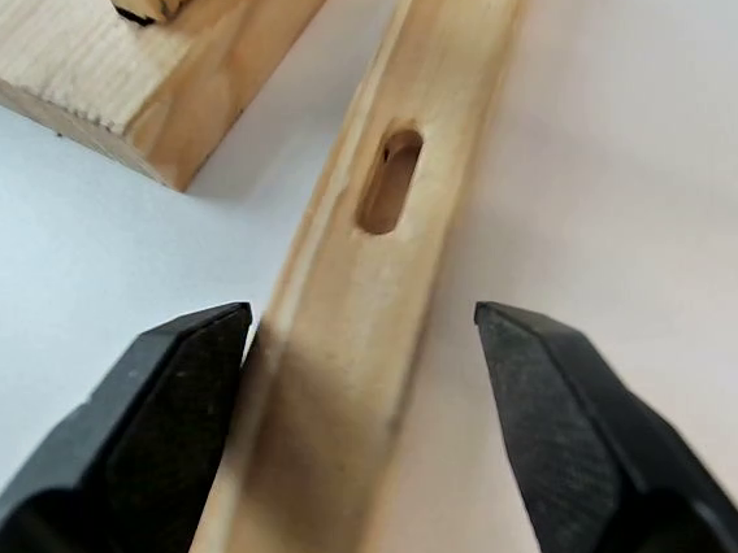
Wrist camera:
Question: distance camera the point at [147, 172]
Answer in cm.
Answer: Around 12.9 cm.

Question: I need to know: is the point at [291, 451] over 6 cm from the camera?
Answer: Yep

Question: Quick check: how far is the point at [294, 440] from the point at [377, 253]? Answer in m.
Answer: Somewhere around 0.046 m.

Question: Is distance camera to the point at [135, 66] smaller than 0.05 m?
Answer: Nope

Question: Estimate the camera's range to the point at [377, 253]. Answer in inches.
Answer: 3.8 in or so.

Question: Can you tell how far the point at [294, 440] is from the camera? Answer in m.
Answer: That's 0.081 m.

